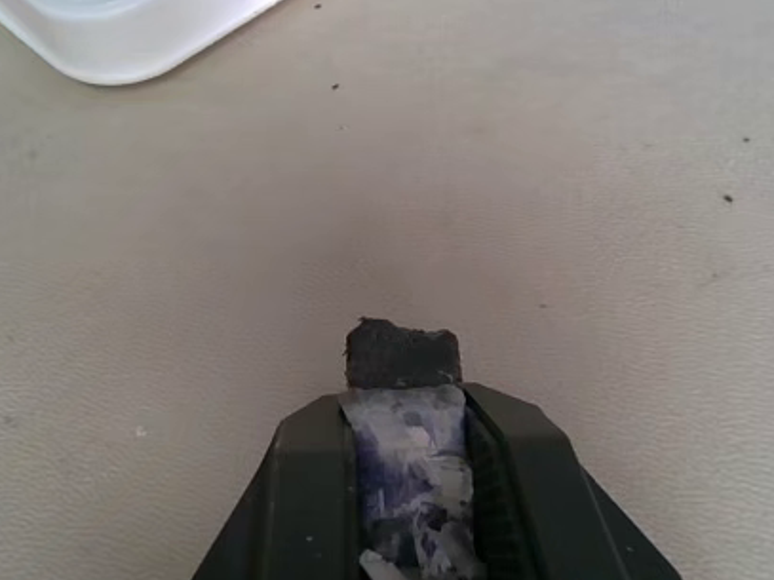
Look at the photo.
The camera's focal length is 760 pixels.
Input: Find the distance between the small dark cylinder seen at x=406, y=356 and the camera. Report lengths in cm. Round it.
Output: 9 cm
